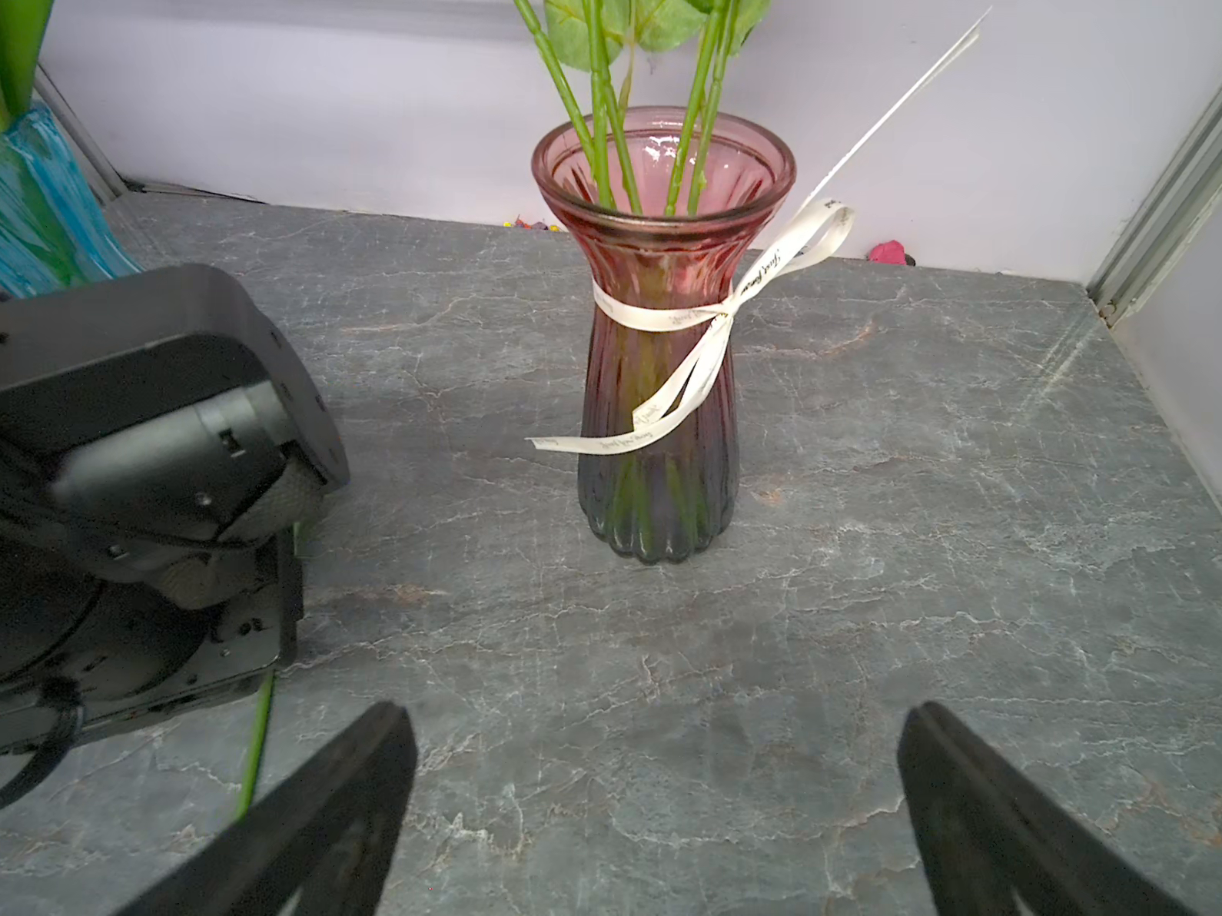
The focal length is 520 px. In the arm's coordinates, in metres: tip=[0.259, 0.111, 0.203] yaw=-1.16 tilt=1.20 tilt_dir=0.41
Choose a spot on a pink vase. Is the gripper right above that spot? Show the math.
Pink vase: at (660, 491)
Where the gripper would land: (652, 861)
Error right in the image ≈ 0.003 m
Error up in the image ≈ 0.146 m
Image right, in the arm's axes = (cos(yaw), sin(yaw)) = (cos(-1.16), sin(-1.16)) = (0.399, -0.917)
Image up, in the arm's axes = (-sin(yaw), cos(yaw)) = (0.917, 0.399)
Move = error right · image right + error up · image up = 0.003 · (0.399, -0.917) + 0.146 · (0.917, 0.399) = (0.135, 0.056) m
Target = tip + move = (0.259, 0.111) + (0.135, 0.056) = (0.394, 0.167) m
Length of the move = √(0.135² + 0.056²) = 0.146 m
Lined up (within 0.02 m)? 0.146 ≥ 0.02, so no
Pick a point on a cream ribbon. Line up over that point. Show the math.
Cream ribbon: at (804, 238)
Where the gripper would land: (652, 861)
Error right in the image ≈ 0.060 m
Error up in the image ≈ 0.169 m
Image right, in the arm's axes = (cos(yaw), sin(yaw)) = (cos(-1.16), sin(-1.16)) = (0.399, -0.917)
Image up, in the arm's axes = (-sin(yaw), cos(yaw)) = (0.917, 0.399)
Move = error right · image right + error up · image up = 0.060 · (0.399, -0.917) + 0.169 · (0.917, 0.399) = (0.179, 0.012) m
Target = tip + move = (0.259, 0.111) + (0.179, 0.012) = (0.438, 0.123) m
Length of the move = √(0.179² + 0.012²) = 0.179 m
Already lined up (within 0.02 m)? 0.179 ≥ 0.02, so no
